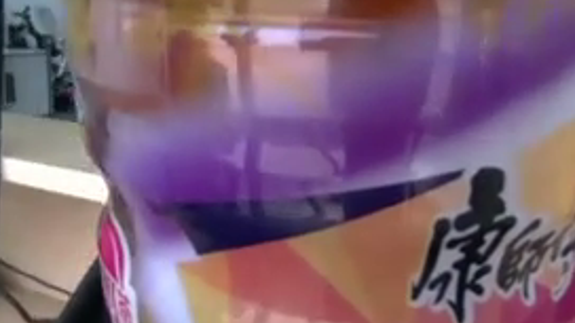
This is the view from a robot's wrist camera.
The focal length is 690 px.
> Estimate the camera's range to the point at (43, 292).
approx. 60.0 centimeters
> Can you tell how far the point at (474, 292) is from the camera?
approx. 6.5 centimeters
> Compute the depth difference, the point at (26, 201) minus the point at (396, 262).
approx. 52.9 centimeters
> how far between the point at (43, 292) and the point at (26, 201)
approx. 8.3 centimeters
> how far is the point at (474, 292) from the point at (51, 176) in real life
approx. 42.3 centimeters
> Compared with the point at (379, 235), is the point at (41, 309) closer to the camera? True or false?
false
> i need the depth for the point at (51, 176)
approx. 45.2 centimeters
> What distance separates the point at (396, 262) from the point at (41, 309)?
approx. 59.4 centimeters
